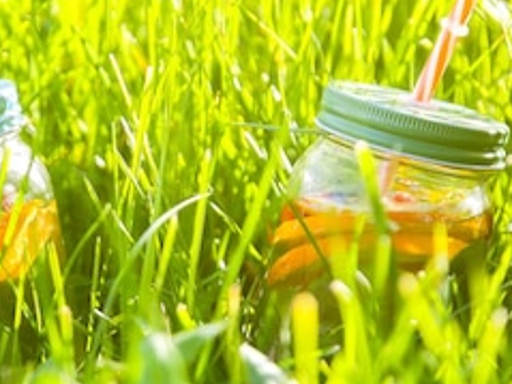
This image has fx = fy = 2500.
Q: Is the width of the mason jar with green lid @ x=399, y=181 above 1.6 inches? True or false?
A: true
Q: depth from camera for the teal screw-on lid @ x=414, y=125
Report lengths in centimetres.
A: 93.0 centimetres
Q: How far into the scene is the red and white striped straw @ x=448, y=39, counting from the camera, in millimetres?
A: 964 millimetres
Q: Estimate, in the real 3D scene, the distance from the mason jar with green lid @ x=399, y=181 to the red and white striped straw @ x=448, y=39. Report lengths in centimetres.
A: 5.8 centimetres
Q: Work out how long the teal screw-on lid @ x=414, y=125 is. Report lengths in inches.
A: 2.7 inches
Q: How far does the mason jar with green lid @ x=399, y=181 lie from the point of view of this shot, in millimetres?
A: 961 millimetres
